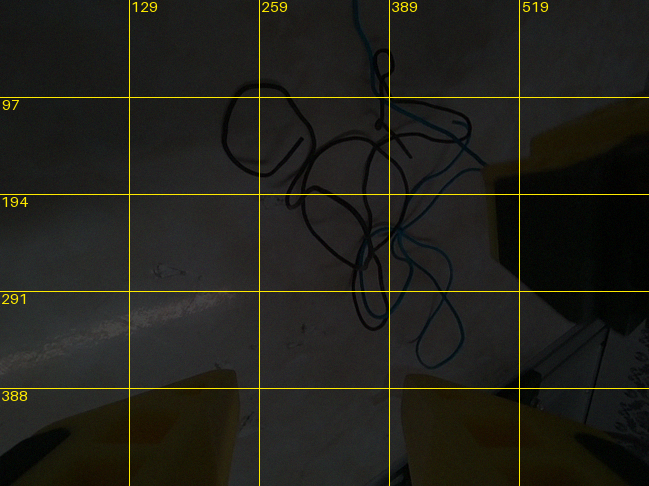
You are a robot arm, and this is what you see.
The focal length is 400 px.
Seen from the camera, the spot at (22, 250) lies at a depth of 0.125 meters.
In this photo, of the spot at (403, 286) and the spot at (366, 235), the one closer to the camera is the spot at (366, 235).
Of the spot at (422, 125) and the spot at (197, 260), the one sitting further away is the spot at (422, 125).
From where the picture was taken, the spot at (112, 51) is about 0.125 meters away.
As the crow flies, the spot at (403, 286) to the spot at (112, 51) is 0.190 meters.
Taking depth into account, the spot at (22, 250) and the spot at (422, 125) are 0.190 meters apart.
